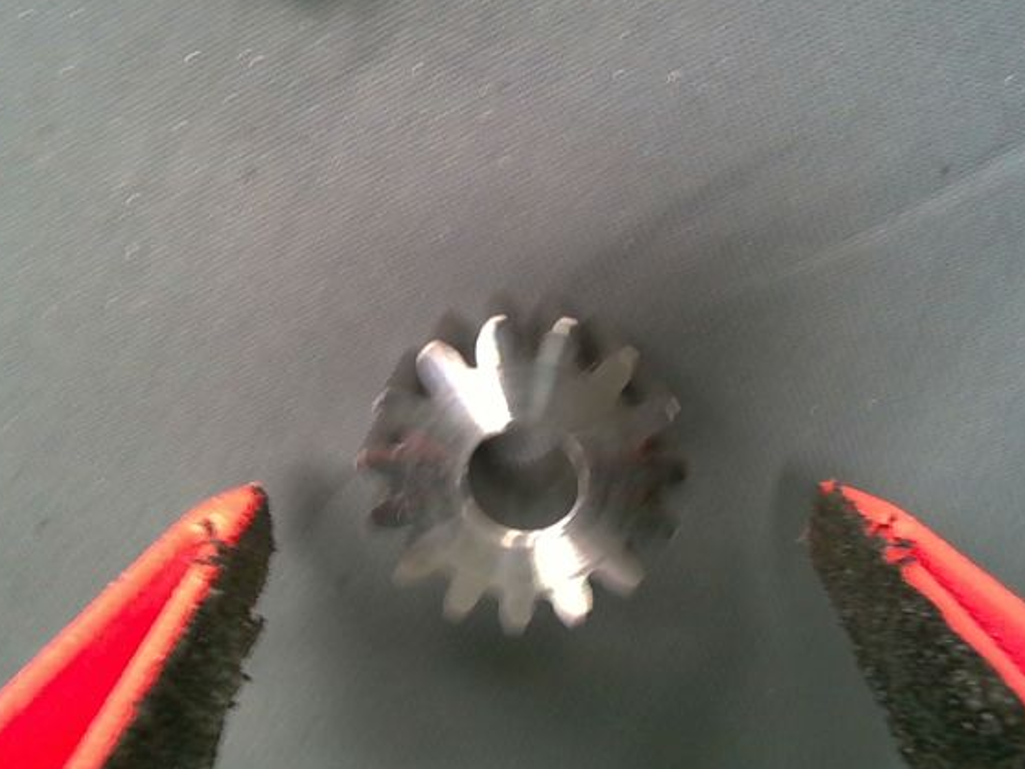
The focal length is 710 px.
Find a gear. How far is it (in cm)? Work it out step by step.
Location: (525, 471)
Endpoints: (357, 466), (664, 482)
Span in the image = √((664 - 357)² + (482 - 466)²) = 307 px
True span ≈ 4.2 cm
Depth = focal length × true span / span in the image = 710 × 4.2 / 307 = 9.7 cm
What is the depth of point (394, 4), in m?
0.102
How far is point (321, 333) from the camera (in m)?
0.112
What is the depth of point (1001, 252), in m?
0.106
